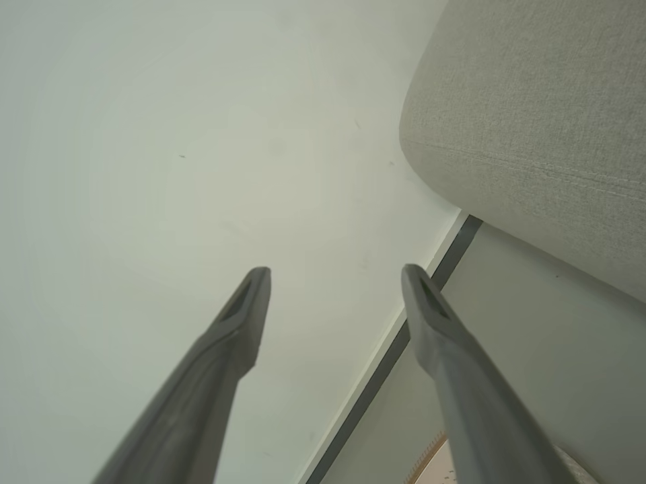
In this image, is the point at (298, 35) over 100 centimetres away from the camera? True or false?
false
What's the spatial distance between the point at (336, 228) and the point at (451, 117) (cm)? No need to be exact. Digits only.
35
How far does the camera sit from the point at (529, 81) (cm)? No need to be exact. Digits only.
25
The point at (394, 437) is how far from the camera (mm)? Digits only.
707
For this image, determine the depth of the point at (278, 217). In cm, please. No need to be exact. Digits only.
65
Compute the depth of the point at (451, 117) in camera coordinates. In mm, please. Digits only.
355
